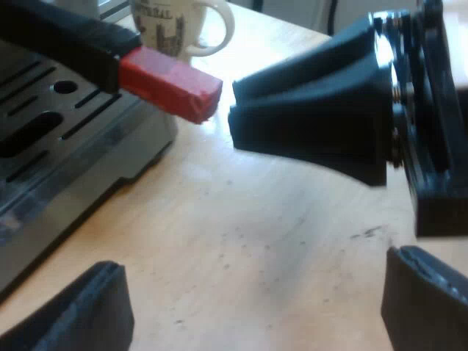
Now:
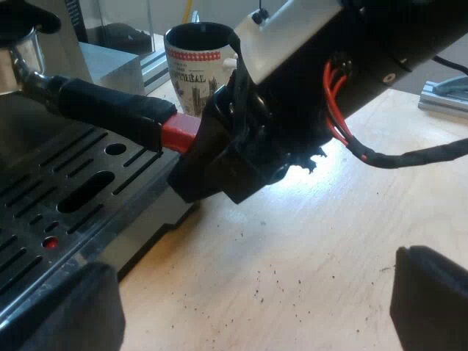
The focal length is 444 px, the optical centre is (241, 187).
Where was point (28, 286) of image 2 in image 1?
out of view
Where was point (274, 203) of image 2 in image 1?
[242, 161]
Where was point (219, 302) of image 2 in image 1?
[180, 266]
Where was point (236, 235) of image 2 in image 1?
[200, 193]
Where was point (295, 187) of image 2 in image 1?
hidden
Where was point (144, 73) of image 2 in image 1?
[101, 4]
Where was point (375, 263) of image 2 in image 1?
[346, 230]
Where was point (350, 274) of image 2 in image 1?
[320, 240]
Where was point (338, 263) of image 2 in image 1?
[308, 229]
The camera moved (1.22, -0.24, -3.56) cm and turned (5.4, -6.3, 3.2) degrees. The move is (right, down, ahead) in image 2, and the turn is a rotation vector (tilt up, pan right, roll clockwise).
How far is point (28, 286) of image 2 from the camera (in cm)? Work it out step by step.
In image 1: out of view, so can't triangulate
Estimated depth ~ 28.4 cm
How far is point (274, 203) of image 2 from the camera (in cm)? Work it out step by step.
In image 1: (242, 161)
Lens distortion: small
Without the rotation = (242, 161) rotated by (-5.4, 6.3, -3.2) degrees = (291, 201)
Parallax in x = 291 - 274 = 17 px
Pixels from centre = 291 - 241 = 50 px
Depth = (focal length * move right - pixels from centre * move ahead) / parallax = (444 * 1.22 - 50 * (-3.56)) / 17 = (541.68 - (-178)) / 17 = 719.68 / 17 = 42.3 cm
